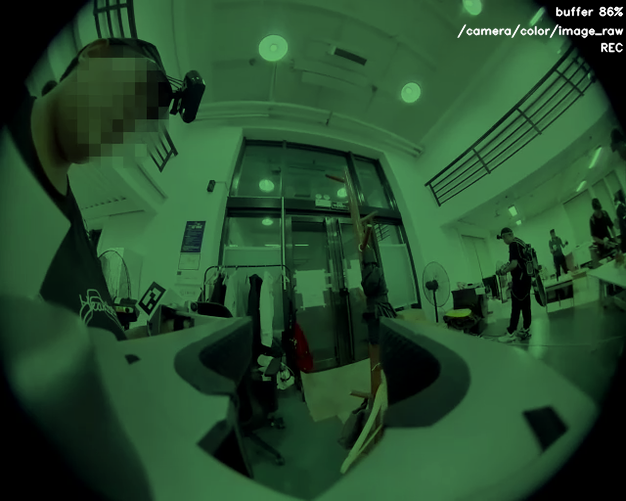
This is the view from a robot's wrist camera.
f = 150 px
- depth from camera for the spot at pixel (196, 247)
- 1.5 meters
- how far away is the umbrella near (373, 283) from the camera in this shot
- 0.4 meters
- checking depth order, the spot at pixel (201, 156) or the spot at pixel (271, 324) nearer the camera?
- The spot at pixel (271, 324)
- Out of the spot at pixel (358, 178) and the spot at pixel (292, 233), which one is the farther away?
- The spot at pixel (358, 178)
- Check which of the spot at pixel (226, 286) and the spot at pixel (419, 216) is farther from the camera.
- The spot at pixel (419, 216)
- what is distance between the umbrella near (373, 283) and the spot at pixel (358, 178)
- 3.2 meters
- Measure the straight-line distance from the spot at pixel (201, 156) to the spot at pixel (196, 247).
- 1.7 meters
